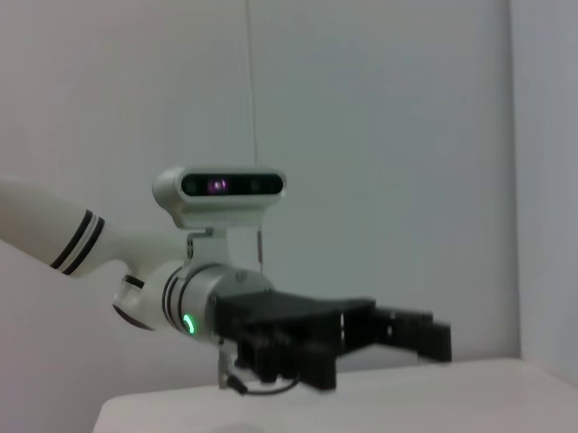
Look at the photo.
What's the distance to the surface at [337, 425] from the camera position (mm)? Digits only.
648

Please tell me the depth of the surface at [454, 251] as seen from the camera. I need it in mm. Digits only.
836

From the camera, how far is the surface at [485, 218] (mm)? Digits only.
839

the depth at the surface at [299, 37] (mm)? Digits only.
776

